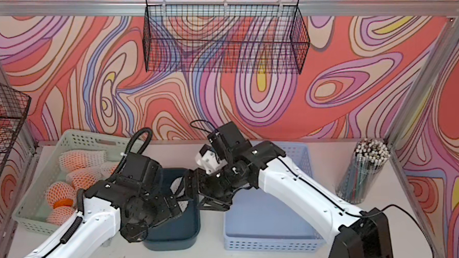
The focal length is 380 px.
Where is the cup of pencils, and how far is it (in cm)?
(368, 157), 94.2 cm
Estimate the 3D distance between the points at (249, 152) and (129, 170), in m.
0.224
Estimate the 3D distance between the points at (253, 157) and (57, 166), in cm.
67.0
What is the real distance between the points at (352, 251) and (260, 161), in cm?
21.7
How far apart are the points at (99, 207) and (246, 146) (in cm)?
31.8
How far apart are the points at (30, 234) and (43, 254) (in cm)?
55.5
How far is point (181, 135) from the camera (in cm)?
125.1
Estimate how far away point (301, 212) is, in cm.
62.4
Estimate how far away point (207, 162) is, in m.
0.867
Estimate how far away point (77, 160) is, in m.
1.090
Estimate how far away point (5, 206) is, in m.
1.114
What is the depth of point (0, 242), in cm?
104.8
